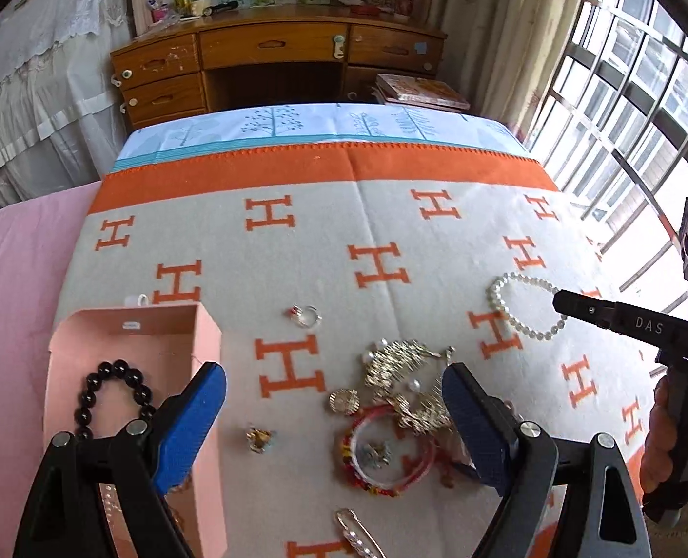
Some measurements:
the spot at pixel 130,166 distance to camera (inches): 12.1
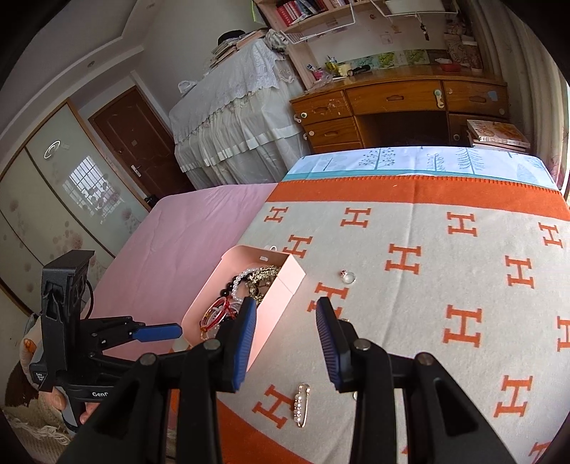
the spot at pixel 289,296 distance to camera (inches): 11.6
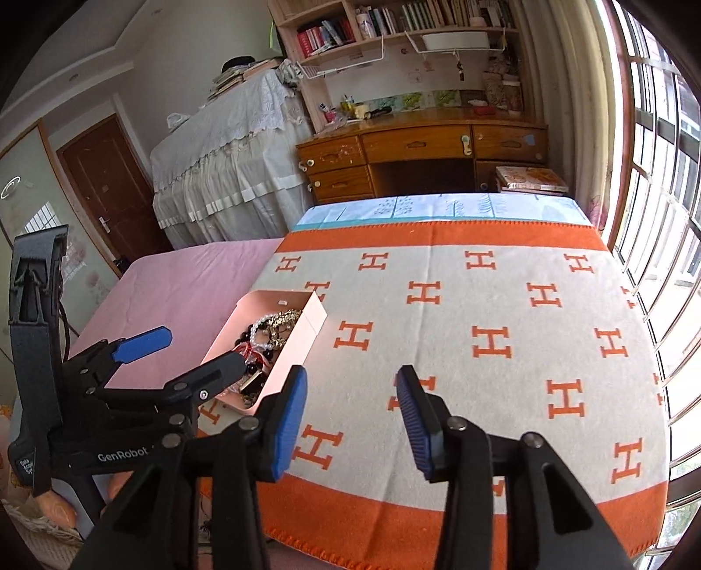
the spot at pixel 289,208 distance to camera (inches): 54.0
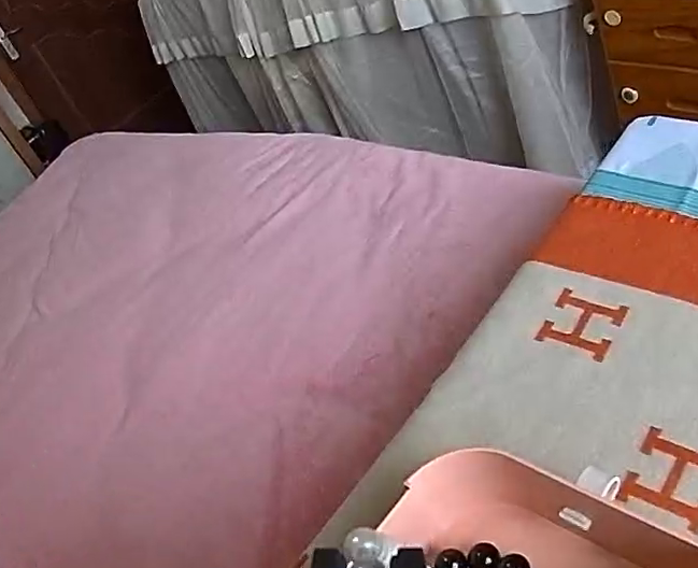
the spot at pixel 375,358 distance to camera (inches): 23.8
